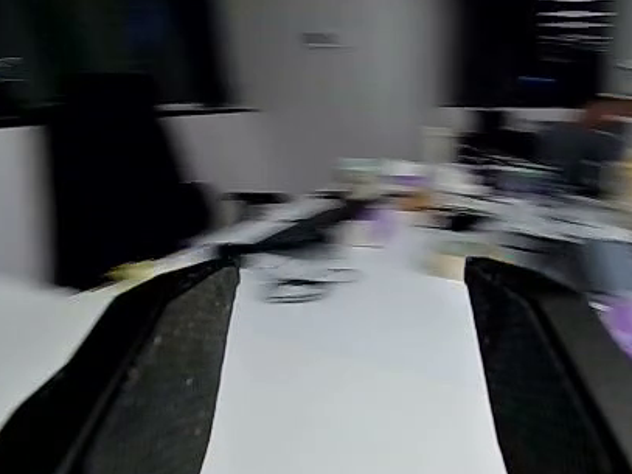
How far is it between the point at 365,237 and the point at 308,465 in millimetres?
603

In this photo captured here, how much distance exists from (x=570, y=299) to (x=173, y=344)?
0.203ft

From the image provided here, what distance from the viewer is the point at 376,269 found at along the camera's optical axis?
872 millimetres

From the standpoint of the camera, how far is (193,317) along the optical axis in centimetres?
8.2

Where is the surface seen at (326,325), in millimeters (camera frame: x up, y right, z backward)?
(-127, 16, -676)

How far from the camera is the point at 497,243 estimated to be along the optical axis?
3.183 ft

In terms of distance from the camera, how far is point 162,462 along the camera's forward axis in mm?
70

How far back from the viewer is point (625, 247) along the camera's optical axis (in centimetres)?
88.7

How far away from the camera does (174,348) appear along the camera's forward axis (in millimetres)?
75

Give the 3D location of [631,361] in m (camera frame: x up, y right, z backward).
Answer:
(-0.017, 0.042, -0.059)

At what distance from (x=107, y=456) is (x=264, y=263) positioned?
0.869 meters

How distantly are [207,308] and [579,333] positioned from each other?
6.2 centimetres

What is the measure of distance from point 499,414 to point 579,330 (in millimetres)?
25

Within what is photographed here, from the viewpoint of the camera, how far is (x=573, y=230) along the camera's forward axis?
3.361 ft

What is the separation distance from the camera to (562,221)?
1096 mm

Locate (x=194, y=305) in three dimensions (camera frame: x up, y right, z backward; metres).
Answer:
(-0.012, -0.020, -0.083)

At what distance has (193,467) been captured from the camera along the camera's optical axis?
0.079 m
